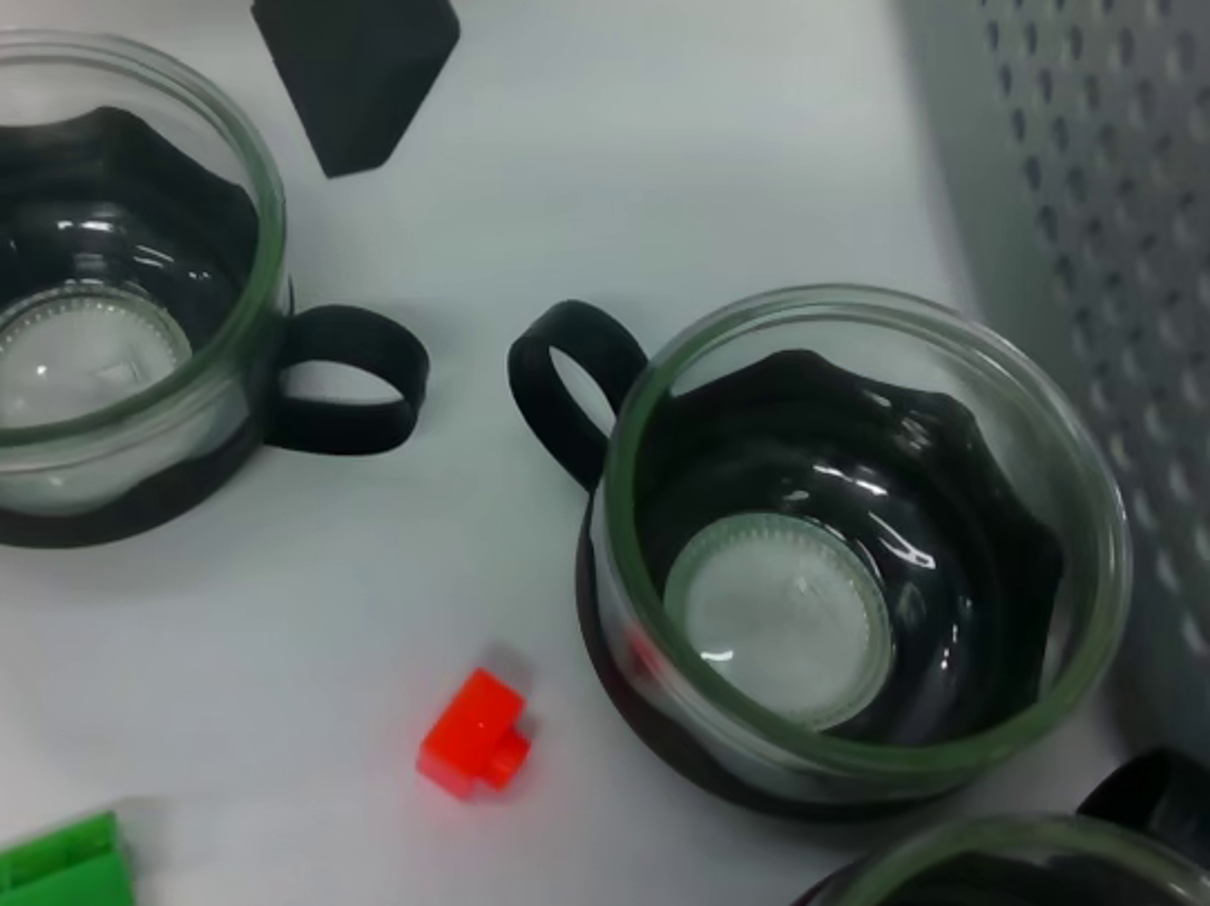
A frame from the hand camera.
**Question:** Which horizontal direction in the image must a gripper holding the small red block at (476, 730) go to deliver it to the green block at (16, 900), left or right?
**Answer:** left

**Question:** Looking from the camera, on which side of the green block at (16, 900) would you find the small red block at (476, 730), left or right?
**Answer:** right

